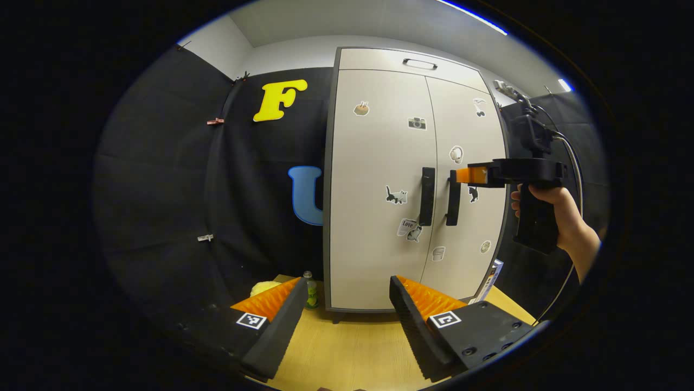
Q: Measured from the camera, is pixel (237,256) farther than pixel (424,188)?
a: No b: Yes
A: b
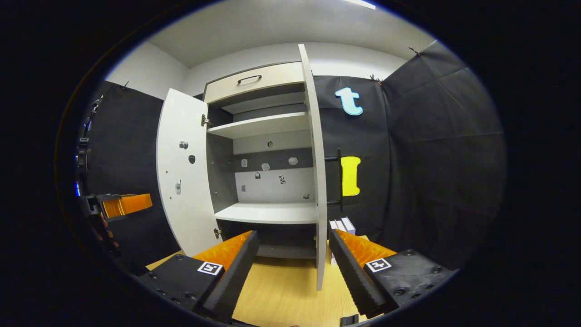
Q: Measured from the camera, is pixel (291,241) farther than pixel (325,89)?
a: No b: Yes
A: a
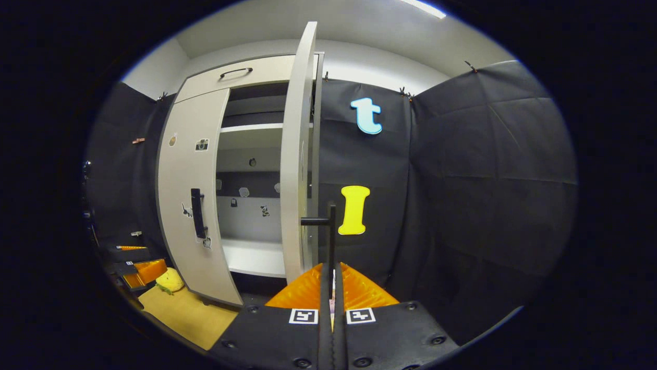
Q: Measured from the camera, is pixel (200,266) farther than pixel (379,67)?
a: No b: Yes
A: a
